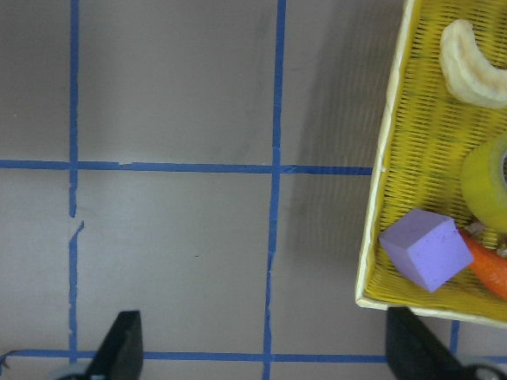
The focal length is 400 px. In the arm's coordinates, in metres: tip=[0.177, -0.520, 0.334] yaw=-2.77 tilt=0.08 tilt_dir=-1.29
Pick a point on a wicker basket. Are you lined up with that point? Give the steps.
Wicker basket: at (429, 132)
Spot straight below the gripper: (240, 214)
Error right in the image ≈ 0.227 m
Error up in the image ≈ 0.097 m
Image right, in the arm's axes = (cos(yaw), sin(yaw)) = (cos(-2.77), sin(-2.77)) = (-0.932, -0.363)
Image up, in the arm's axes = (-sin(yaw), cos(yaw)) = (0.363, -0.932)
Move = error right · image right + error up · image up = 0.227 · (-0.932, -0.363) + 0.097 · (0.363, -0.932) = (-0.176, -0.173) m
Target = tip + move = (0.177, -0.520) + (-0.176, -0.173) = (0.001, -0.693) m
Distance to move = √((-0.176)² + (-0.173)²) = 0.247 m
Lined up (within 0.02 m)? 0.247 ≥ 0.02, so no
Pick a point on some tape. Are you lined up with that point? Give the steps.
Tape: at (483, 172)
Spot straight below the gripper: (240, 214)
Error right in the image ≈ 0.260 m
Error up in the image ≈ 0.050 m
Image right, in the arm's axes = (cos(yaw), sin(yaw)) = (cos(-2.77), sin(-2.77)) = (-0.932, -0.363)
Image up, in the arm's axes = (-sin(yaw), cos(yaw)) = (0.363, -0.932)
Move = error right · image right + error up · image up = 0.260 · (-0.932, -0.363) + 0.050 · (0.363, -0.932) = (-0.224, -0.141) m
Target = tip + move = (0.177, -0.520) + (-0.224, -0.141) = (-0.047, -0.661) m
Distance to move = √((-0.224)² + (-0.141)²) = 0.265 m
Lined up (within 0.02 m)? 0.265 ≥ 0.02, so no
